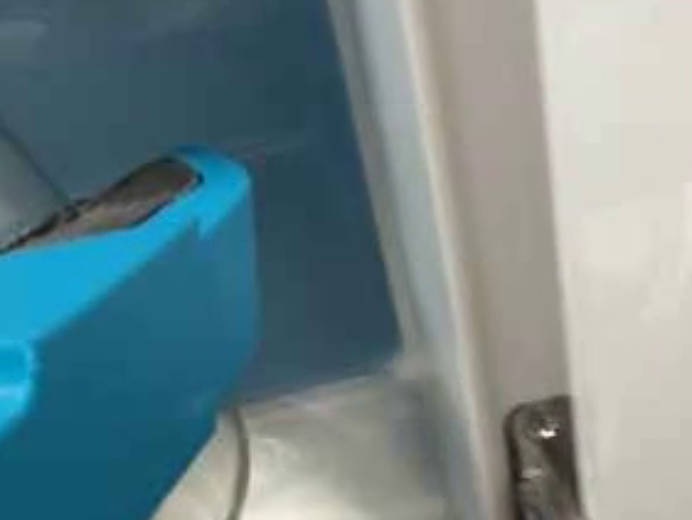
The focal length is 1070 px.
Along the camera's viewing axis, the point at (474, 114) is 14.1 centimeters out.
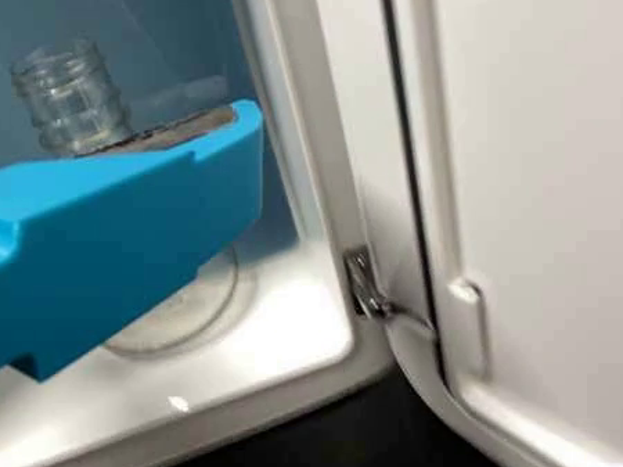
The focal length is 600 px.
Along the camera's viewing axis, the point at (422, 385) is 24.3 centimeters out.
